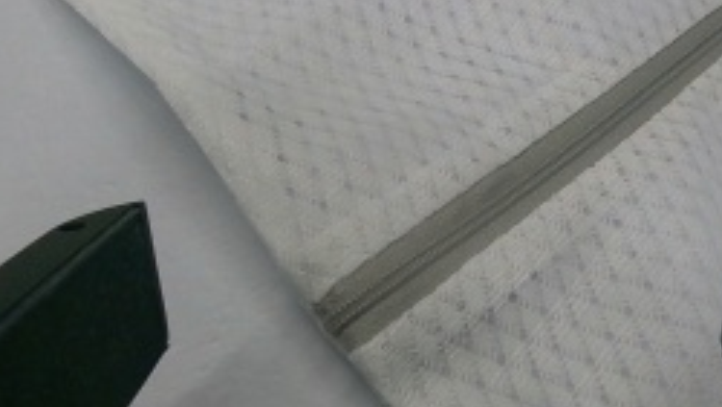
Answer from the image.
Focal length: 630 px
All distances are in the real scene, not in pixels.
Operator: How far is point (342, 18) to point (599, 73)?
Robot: Just about 68 millimeters.
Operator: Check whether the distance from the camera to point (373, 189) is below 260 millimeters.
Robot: Yes.
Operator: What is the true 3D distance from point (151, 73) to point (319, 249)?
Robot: Around 62 millimeters, point to point.
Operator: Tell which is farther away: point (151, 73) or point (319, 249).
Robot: Looks like point (151, 73).
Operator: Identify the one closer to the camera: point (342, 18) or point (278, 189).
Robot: Point (278, 189) is closer to the camera.
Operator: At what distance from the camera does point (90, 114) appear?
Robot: Depth: 154 millimeters.
